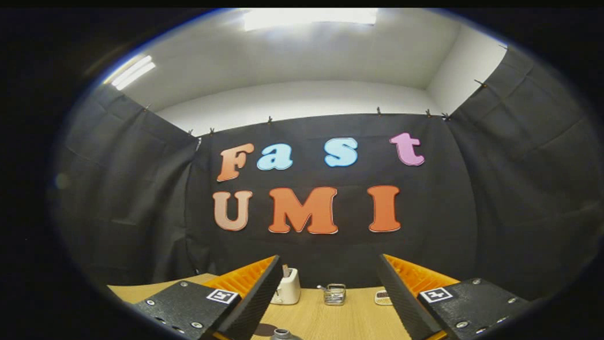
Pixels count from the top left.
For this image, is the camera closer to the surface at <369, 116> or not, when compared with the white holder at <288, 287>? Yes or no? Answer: No
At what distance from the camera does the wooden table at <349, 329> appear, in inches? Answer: It's 15.3 in away.
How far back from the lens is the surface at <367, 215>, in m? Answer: Estimated at 0.956 m.
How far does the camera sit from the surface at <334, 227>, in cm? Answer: Somewhere near 96.9 cm.
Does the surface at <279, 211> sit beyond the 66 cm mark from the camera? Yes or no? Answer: Yes
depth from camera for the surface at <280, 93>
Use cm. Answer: Its depth is about 191.9 cm.
